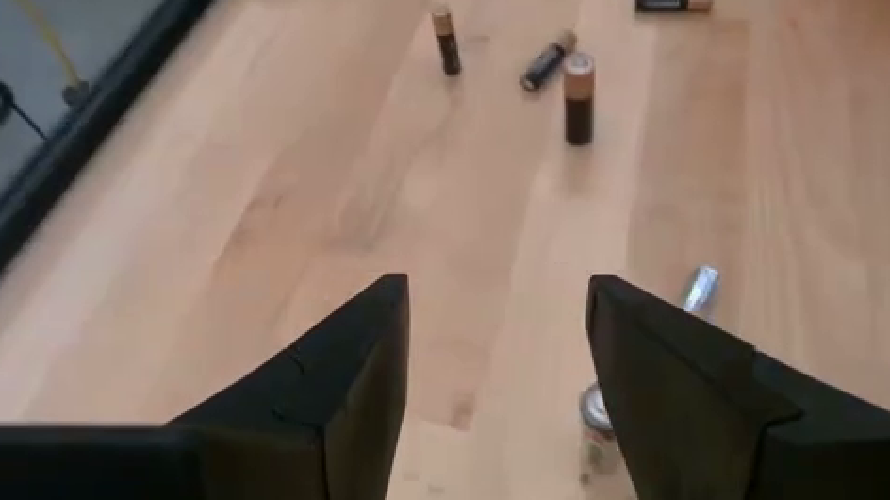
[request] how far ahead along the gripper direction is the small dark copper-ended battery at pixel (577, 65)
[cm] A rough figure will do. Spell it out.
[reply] Seventeen centimetres.
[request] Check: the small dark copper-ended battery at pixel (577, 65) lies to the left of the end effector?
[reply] No.
